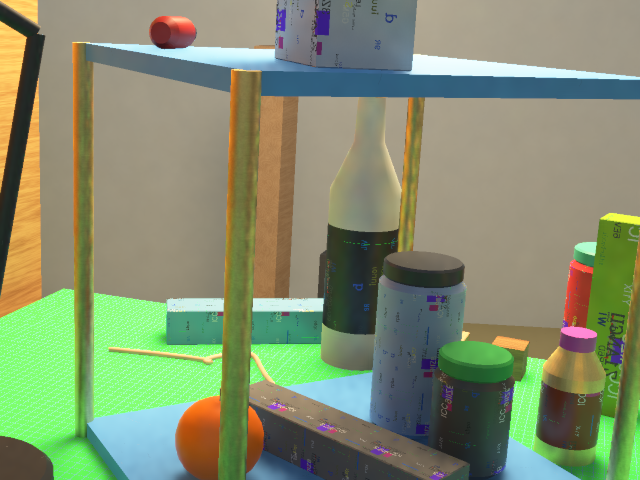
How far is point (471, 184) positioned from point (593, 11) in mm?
879

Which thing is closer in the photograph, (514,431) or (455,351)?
(455,351)

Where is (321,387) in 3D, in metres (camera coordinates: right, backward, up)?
(0.001, -0.904, -0.142)

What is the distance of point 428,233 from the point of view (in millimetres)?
4158

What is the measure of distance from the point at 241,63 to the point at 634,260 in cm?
47.7

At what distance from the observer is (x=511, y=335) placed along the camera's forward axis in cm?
411.0

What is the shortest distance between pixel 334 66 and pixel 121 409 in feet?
1.46

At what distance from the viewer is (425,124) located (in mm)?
4049

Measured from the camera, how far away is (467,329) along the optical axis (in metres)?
4.16

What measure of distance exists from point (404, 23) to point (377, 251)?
0.43 m

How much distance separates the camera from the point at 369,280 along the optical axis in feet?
3.17

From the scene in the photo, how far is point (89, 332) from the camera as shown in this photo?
0.78m

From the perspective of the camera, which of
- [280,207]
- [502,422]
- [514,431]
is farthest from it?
[280,207]

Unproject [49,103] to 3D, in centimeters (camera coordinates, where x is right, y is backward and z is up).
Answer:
(-116.6, -405.2, 58.8)

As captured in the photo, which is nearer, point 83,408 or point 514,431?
point 83,408

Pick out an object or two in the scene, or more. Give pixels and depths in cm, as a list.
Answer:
- box (266, 321): 104.6 cm

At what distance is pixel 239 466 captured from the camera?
1.734 feet

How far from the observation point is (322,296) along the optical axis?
2387 mm
